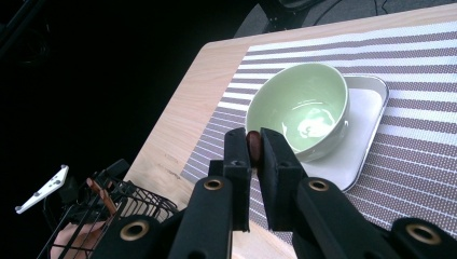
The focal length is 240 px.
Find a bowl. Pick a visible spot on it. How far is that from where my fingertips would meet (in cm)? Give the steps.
Where the fingertips would meet: at (246, 143), depth ~ 11.2 cm
Bowl: at (299, 105), depth ~ 31.6 cm
Forward = object depth - fingertip depth = 31.6 - 11.2 = 20.4 cm
Right of the fingertips ~ 8.7 cm
Down from the fingertips ~ -3.9 cm
Total distance = sqrt(forward**2 + right**2 + down**2) = sqrt(20.4**2 + 8.7**2 + (-3.9)**2) = 22.5 cm
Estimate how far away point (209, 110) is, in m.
0.486
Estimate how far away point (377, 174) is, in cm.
23.9
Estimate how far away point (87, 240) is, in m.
0.387
